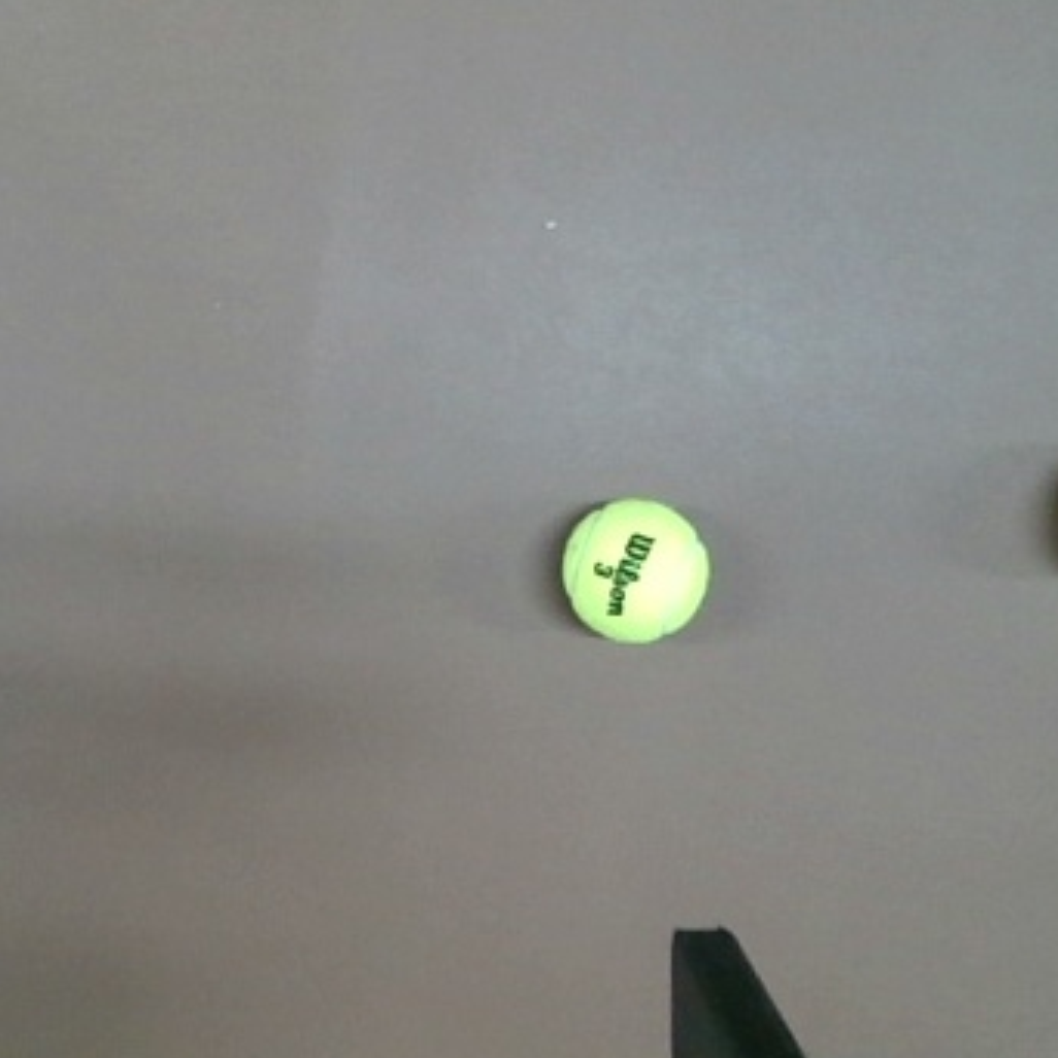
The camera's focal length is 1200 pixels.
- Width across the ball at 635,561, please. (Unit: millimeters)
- In reality, the ball at 635,561 is 66 mm wide.
